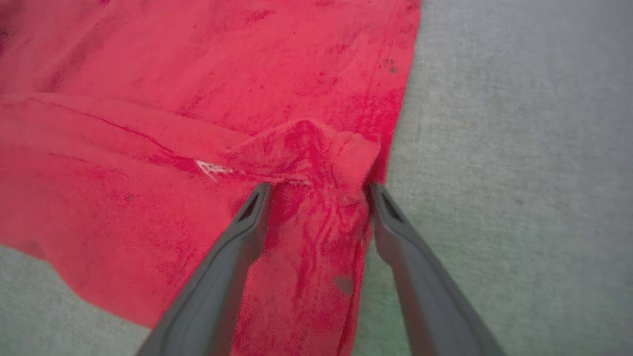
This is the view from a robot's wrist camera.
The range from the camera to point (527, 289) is nine centimetres.
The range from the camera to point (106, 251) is twelve centimetres.
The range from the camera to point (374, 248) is ten centimetres.
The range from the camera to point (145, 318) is eleven centimetres.
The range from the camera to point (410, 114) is twelve centimetres.
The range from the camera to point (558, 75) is twelve centimetres.
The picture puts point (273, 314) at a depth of ten centimetres.
